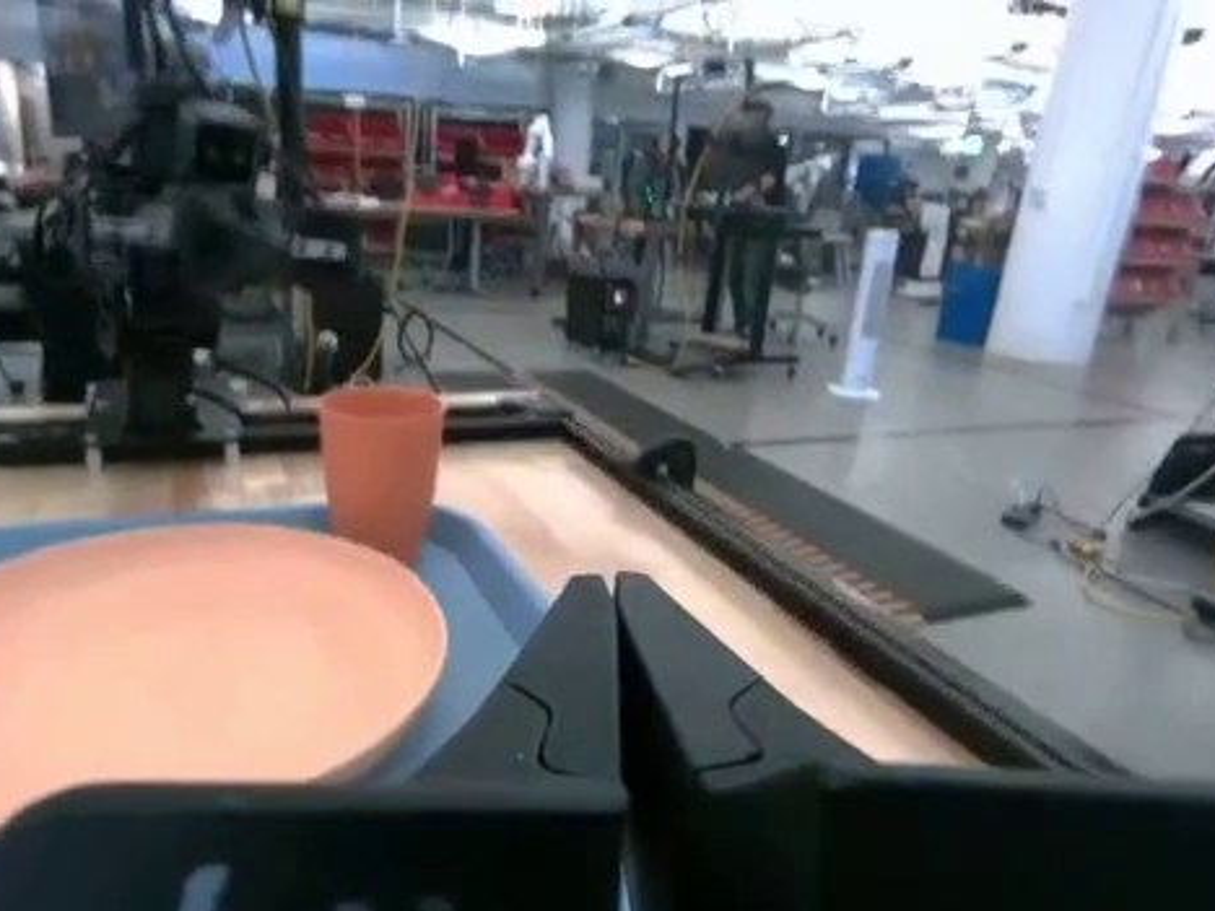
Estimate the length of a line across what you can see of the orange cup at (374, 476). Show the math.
Actual size ≈ 7.4 cm
Edges: (325, 476), (437, 476)
Apparent size = 437 - 325 = 112 px
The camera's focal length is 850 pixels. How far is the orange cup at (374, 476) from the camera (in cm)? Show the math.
Depth = focal length * actual size / apparent size = 850 * 7.4 / 112 = 56.2 cm
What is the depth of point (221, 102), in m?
0.568
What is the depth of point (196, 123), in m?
0.548
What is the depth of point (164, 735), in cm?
39.7
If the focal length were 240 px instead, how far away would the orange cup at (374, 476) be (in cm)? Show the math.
Depth = focal length * actual size / apparent size = 240 * 7.4 / 112 = 15.9 cm
